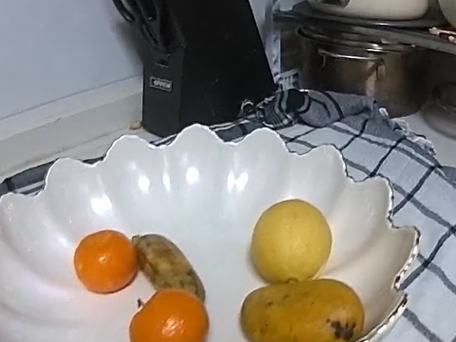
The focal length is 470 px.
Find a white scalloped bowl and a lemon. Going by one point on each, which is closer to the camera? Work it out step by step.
White scalloped bowl: pixel (189, 181), depth ≈ 39.5 cm
Lemon: pixel (290, 241), depth ≈ 29.3 cm
Depths: 29.3 < 39.5
Closer to the camera: lemon
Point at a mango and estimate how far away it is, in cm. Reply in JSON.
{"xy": [302, 320], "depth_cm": 24.2}
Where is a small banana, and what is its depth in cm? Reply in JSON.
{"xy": [167, 265], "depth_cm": 30.5}
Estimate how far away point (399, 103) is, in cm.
58.3
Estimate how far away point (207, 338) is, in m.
0.285
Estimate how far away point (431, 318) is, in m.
0.295
